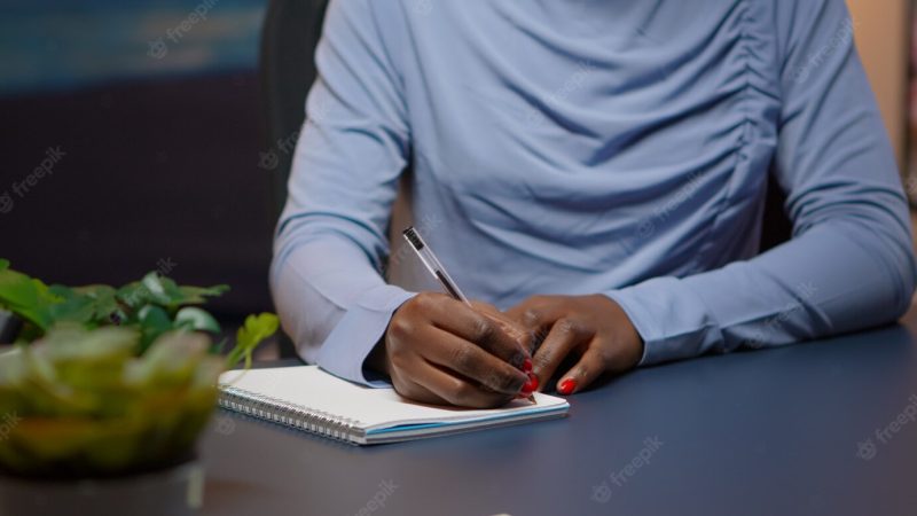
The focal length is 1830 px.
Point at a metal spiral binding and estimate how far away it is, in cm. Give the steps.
Position in the image: (289, 414)
Endpoints: (220, 395), (359, 434)
Apparent span = √((359 - 220)² + (434 - 395)²) = 144 px
Actual span ≈ 8.7 cm
Depth = focal length · actual span / apparent span = 1830 · 8.7 / 144 = 110.6 cm
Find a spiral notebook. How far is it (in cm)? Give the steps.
Position in the image: (363, 407)
Endpoints: (222, 393), (563, 414)
Apparent span = √((563 - 222)² + (414 - 393)²) = 342 px
Actual span ≈ 20.8 cm
Depth = focal length · actual span / apparent span = 1830 · 20.8 / 342 = 111.3 cm
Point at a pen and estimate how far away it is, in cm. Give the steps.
Position in the image: (437, 270)
Endpoints: (407, 228), (533, 400)
Apparent span = √((533 - 407)² + (400 - 228)²) = 213 px
Actual span ≈ 14.1 cm
Depth = focal length · actual span / apparent span = 1830 · 14.1 / 213 = 121.1 cm
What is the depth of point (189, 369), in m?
0.762
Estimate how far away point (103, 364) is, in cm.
74.9
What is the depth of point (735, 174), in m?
1.531
